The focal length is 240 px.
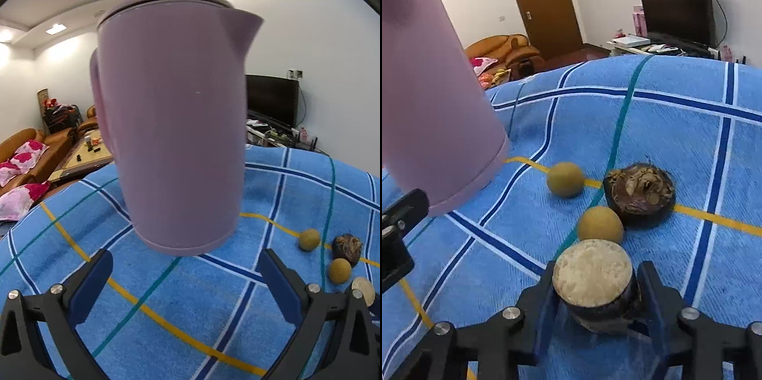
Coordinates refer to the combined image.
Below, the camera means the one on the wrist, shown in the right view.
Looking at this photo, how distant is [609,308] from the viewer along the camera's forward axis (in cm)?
8.3

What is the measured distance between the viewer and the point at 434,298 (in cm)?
14.3

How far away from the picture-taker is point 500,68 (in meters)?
2.733

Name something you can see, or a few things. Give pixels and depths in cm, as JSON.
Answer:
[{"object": "blue checked cloth", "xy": [751, 171], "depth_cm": 12.6}, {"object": "small round tan fruit", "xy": [600, 227], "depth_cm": 12.6}]

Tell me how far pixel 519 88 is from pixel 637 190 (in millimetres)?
225

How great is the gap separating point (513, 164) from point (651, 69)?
15.2 cm

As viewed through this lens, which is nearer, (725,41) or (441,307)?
(441,307)

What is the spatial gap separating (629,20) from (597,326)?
2.843m

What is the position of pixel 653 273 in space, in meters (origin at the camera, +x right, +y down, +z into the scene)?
(0.034, 0.035, 0.093)

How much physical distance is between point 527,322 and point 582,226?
0.069 metres

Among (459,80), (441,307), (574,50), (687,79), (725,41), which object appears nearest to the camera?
(441,307)

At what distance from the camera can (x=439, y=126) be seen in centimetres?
17.4

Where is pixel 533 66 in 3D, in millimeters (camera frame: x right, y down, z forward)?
(-552, -1654, 2878)

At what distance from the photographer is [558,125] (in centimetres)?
21.6

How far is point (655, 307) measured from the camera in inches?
2.89

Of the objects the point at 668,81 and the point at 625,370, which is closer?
the point at 625,370

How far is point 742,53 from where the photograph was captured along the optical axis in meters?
0.983

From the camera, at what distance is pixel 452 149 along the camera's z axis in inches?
7.46
